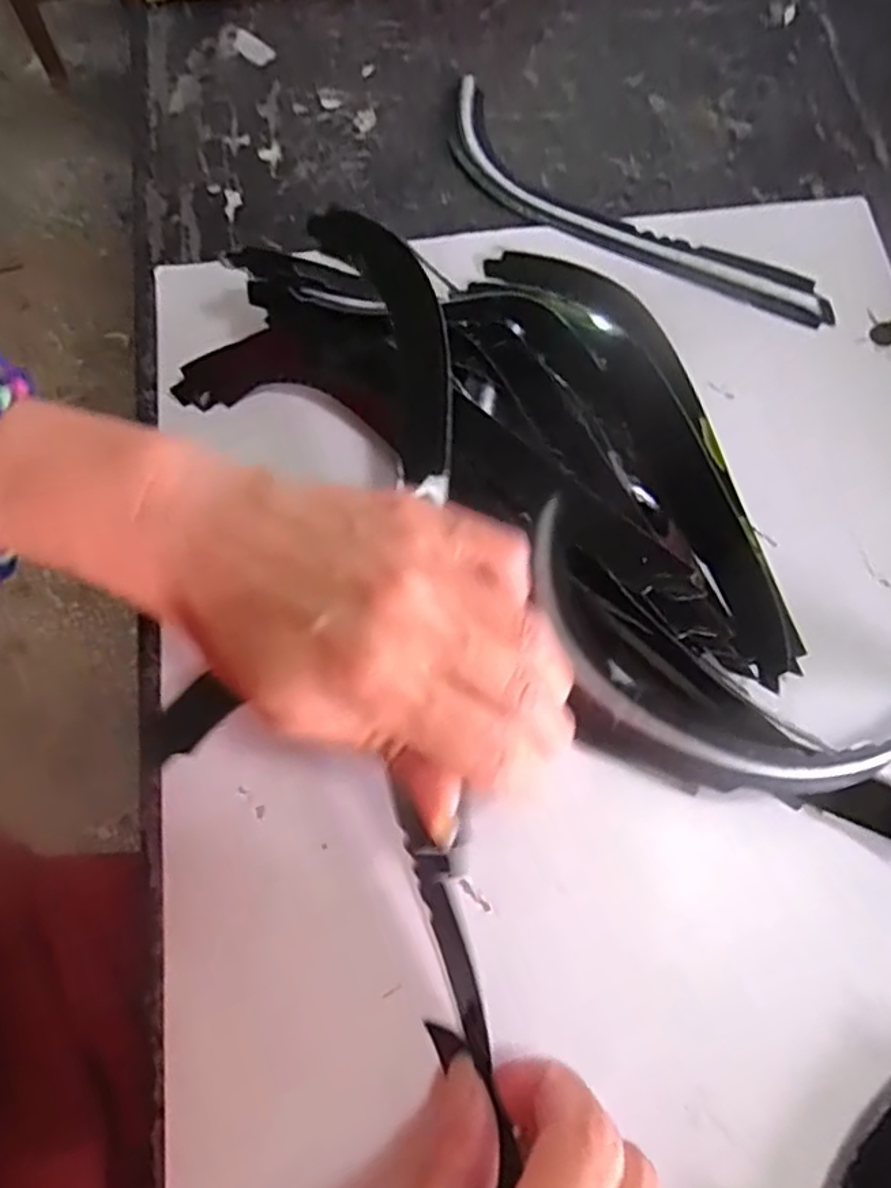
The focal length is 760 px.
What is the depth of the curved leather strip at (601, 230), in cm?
33.8
